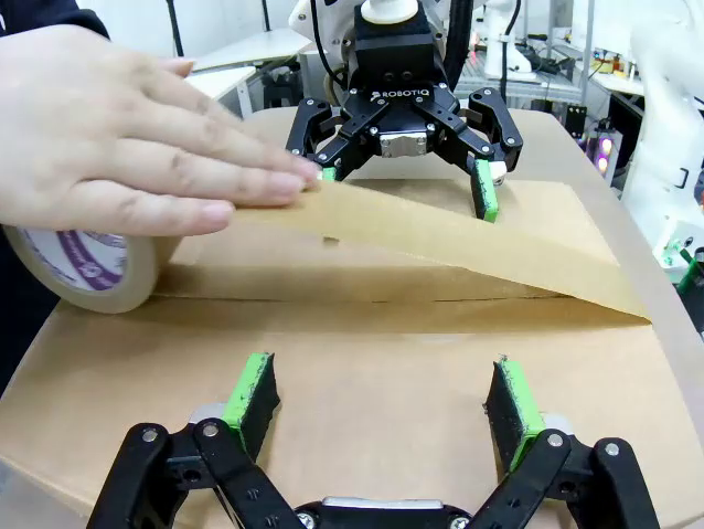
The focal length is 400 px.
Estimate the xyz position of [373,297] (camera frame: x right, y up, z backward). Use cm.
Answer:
(1.0, -1.6, -19.4)

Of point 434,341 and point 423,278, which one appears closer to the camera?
point 434,341

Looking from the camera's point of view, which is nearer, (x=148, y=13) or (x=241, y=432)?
(x=241, y=432)

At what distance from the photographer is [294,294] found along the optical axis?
0.654 feet

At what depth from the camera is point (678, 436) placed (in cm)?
11.0

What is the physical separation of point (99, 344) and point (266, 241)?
114 millimetres

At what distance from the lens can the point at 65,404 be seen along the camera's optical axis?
0.477 feet

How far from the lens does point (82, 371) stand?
0.161 metres

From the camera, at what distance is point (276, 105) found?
2.631m

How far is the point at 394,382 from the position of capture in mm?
155

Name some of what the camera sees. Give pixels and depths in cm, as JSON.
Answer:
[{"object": "tape roll", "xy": [81, 271], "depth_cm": 18.0}]

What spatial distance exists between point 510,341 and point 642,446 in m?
0.076

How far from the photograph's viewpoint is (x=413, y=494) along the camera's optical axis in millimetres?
118

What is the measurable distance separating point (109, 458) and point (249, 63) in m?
1.647

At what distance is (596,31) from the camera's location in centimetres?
122.3

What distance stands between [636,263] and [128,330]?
1.457ft

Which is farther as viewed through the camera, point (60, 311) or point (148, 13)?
point (148, 13)

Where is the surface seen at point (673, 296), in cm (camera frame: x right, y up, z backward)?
(31.8, -3.0, -30.4)
